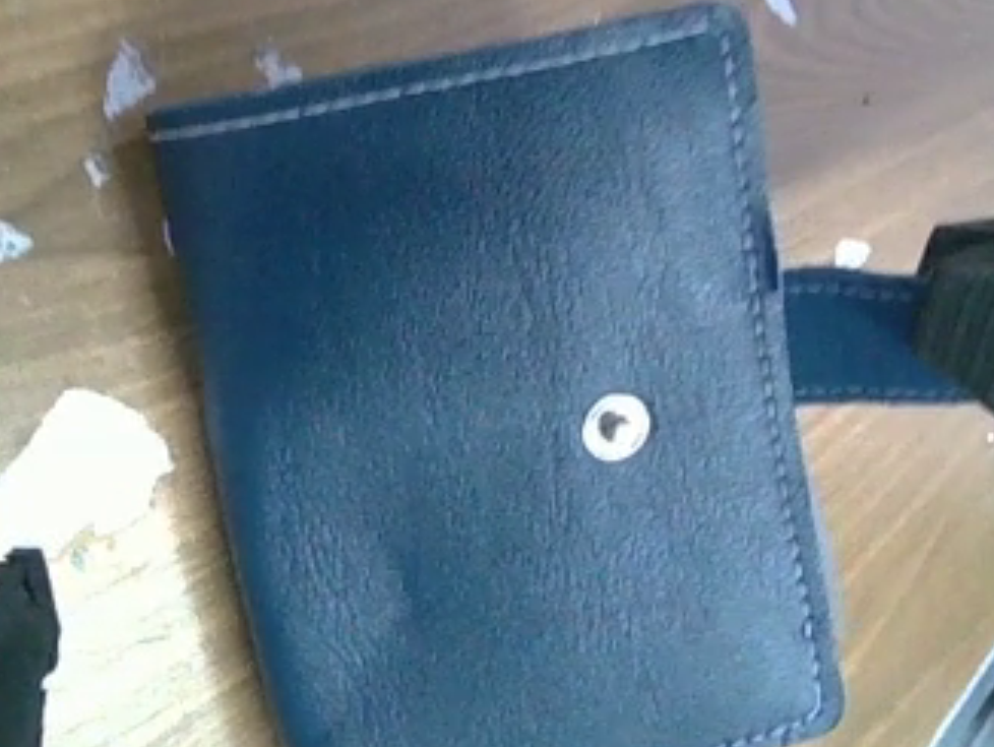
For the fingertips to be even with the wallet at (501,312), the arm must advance 0.06 m.
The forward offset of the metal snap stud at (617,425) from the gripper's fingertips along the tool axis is 0.06 m.
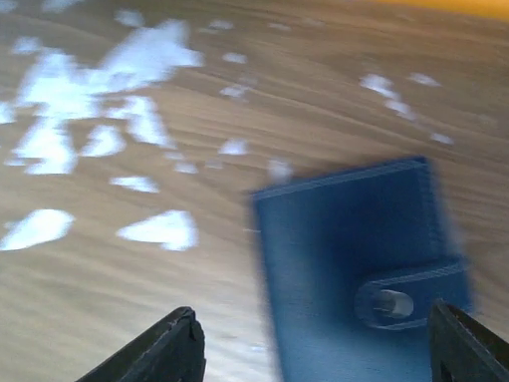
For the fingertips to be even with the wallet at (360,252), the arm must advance 0.05 m.
